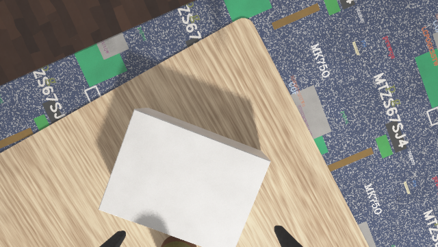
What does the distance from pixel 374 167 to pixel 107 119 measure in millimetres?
302

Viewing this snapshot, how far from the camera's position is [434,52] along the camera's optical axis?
275 mm

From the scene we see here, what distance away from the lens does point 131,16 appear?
0.95 meters

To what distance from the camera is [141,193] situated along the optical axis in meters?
0.23

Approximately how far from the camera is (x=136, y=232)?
0.932ft

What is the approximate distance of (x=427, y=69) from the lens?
0.28 metres

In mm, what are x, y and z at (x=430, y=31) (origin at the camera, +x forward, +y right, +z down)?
(273, 230, -99)

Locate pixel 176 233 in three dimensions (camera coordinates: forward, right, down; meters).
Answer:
(0.234, -0.039, 0.102)

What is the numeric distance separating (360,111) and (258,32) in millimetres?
142

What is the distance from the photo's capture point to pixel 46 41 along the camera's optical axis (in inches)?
37.37

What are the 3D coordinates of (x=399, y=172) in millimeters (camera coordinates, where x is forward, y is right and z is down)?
(286, 206, 56)

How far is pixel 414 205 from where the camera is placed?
0.949 feet

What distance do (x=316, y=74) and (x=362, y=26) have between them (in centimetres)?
7.0

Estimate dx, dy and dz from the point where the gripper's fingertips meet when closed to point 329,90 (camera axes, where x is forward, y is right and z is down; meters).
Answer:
(0.112, 0.133, -0.107)

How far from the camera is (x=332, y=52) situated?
27.3cm

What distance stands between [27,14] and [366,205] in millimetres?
1208

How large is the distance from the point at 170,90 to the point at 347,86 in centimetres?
19.3

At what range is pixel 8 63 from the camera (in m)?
0.95

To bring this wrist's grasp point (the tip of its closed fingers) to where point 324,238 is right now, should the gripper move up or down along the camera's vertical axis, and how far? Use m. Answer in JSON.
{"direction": "down", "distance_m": 0.062}

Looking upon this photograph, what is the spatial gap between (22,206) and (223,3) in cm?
31.4

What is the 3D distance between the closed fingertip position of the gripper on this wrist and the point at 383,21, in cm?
28.2

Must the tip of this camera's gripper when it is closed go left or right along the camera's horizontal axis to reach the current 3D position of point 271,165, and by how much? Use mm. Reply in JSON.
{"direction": "right", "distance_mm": 71}
